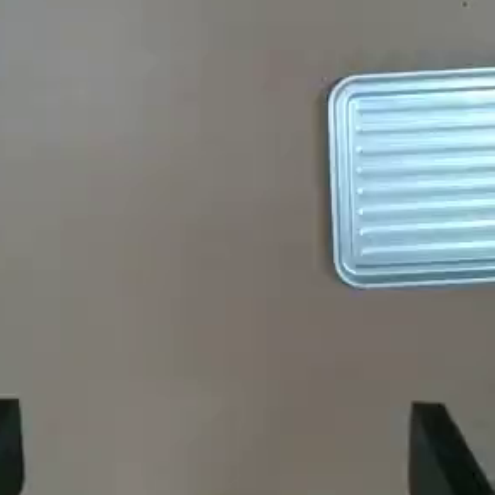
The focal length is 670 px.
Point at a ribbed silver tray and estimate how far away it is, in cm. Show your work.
Position in the image: (471, 174)
Endpoints: (467, 71), (478, 280)
Apparent span = √((478 − 467)² + (280 − 71)²) = 209 px
Physical span ≈ 19.6 cm
Distance from the camera = focal length × physical span ÷ apparent span = 670 × 19.6 ÷ 209 = 62.8 cm
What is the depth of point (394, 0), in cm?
60.3
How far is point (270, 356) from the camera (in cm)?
65.3
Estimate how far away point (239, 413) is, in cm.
66.2
